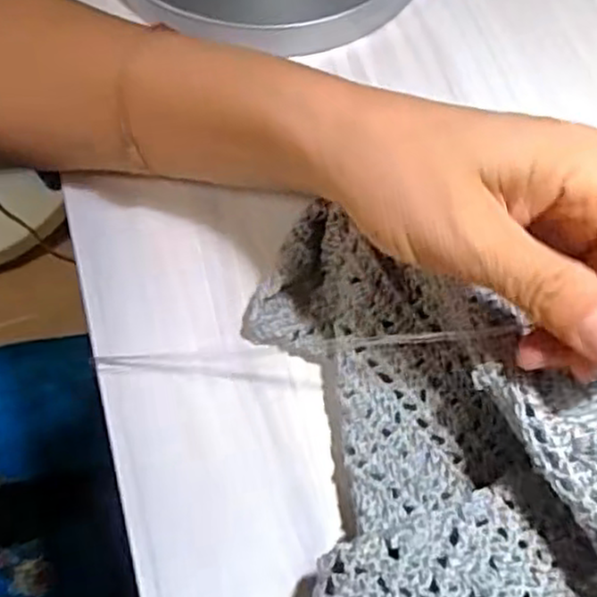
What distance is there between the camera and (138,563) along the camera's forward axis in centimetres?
26.7

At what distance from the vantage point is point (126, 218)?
0.306m

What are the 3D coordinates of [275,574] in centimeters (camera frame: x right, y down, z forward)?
(-0.7, 9.3, 25.7)

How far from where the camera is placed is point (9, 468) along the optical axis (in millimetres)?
482

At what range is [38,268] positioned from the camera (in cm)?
120.8

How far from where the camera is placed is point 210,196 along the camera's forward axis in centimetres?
31.0

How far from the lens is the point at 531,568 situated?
0.217 meters

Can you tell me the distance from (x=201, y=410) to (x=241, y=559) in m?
0.054

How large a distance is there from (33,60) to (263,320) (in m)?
0.130

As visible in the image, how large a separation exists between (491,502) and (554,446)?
3.4cm

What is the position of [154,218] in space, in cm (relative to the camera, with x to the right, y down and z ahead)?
(-6.1, -3.6, 30.7)

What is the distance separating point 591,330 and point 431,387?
0.085m

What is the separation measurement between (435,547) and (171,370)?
11.9 cm

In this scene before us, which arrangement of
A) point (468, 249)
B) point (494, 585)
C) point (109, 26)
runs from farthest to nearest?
point (109, 26) > point (494, 585) > point (468, 249)

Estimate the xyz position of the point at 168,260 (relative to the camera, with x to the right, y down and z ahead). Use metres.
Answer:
(-0.054, -0.018, 0.301)

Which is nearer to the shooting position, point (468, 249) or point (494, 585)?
point (468, 249)

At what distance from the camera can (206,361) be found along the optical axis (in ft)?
0.927

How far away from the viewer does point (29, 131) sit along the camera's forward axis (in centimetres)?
27.2

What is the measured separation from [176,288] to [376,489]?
0.115 metres

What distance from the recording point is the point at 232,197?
30.7 centimetres

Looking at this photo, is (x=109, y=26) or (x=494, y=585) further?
(x=109, y=26)

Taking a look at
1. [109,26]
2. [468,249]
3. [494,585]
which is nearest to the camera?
[468,249]
